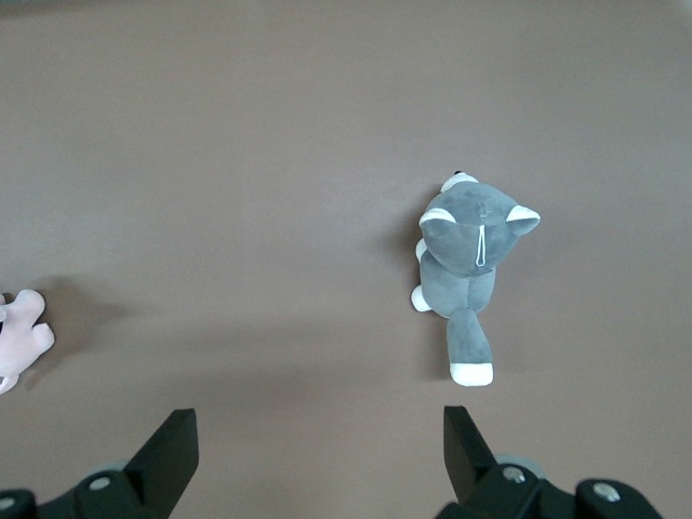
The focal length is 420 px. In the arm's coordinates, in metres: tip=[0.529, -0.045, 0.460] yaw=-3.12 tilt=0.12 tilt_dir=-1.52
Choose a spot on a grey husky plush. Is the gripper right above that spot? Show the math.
Grey husky plush: at (471, 224)
Spot straight below the gripper: (340, 300)
Error right in the image ≈ 0.155 m
Error up in the image ≈ 0.100 m
Image right, in the arm's axes = (cos(yaw), sin(yaw)) = (cos(-3.12), sin(-3.12)) = (-1.000, -0.022)
Image up, in the arm's axes = (-sin(yaw), cos(yaw)) = (0.022, -1.000)
Move = error right × image right + error up × image up = 0.155 × (-1.000, -0.022) + 0.100 × (0.022, -1.000) = (-0.153, -0.103) m
Target = tip + move = (0.529, -0.045) + (-0.153, -0.103) = (0.376, -0.148) m
Distance to move = √((-0.153)² + (-0.103)²) = 0.184 m
Lined up (within 0.02 m)? 0.184 ≥ 0.02, so no
